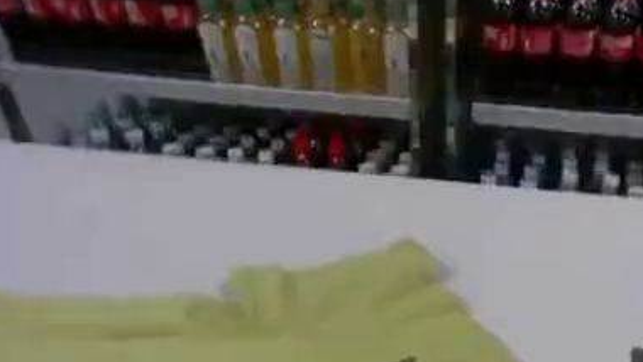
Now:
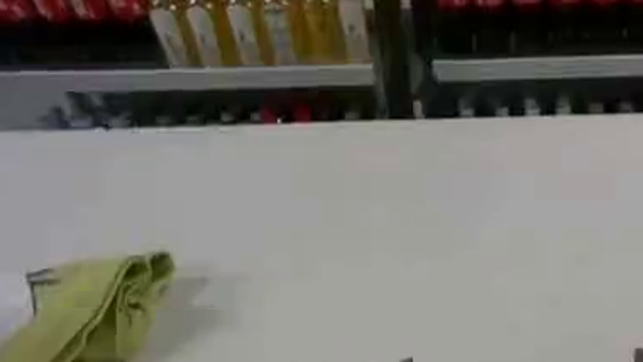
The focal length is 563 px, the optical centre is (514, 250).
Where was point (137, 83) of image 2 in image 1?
[178, 93]
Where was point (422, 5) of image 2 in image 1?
[466, 46]
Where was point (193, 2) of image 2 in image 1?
[242, 20]
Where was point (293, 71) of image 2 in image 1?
[331, 98]
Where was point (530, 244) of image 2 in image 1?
[531, 357]
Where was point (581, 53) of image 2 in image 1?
[625, 111]
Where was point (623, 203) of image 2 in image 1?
out of view
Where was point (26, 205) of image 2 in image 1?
[14, 233]
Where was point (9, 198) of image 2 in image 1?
[0, 222]
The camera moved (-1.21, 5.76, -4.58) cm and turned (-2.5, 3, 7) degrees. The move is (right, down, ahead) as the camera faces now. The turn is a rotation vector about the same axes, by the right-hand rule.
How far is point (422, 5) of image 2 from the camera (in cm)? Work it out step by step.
In image 1: (466, 46)
Lens distortion: small
Corrected for the turn = (466, 46) rotated by (2.5, -3, -7) degrees = (408, 26)
Parallax in y = 26 - 5 = 21 px
Pixels from centre = 26 - 250 = -224 px
Depth = (focal length × move down - pixels from centre × move ahead) / parallax = (563 × 5.76 - (-224) × (-4.58)) / 21 = (3242.88 - 1025.92) / 21 = 2216.96 / 21 = 105.6 cm
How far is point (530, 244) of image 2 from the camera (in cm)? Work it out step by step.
In image 1: (531, 357)
Lens distortion: small
Corrected for the turn = (531, 357) rotated by (2.5, -3, -7) degrees = (513, 331)
Parallax in y = 331 - 244 = 87 px
Pixels from centre = 331 - 250 = 81 px
Depth = (focal length × move down - pixels from centre × move ahead) / parallax = (563 × 5.76 - 81 × (-4.58)) / 87 = (3242.88 - (-370.98)) / 87 = 3613.86 / 87 = 41.5 cm
